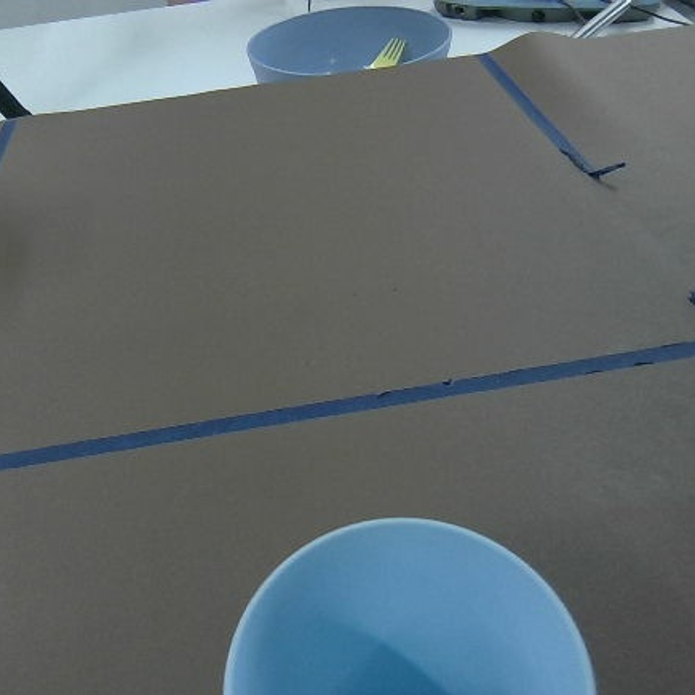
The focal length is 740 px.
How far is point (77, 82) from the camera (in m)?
0.945
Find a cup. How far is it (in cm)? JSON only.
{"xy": [403, 643], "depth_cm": 20.7}
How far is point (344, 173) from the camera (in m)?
0.495
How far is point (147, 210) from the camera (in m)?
0.482
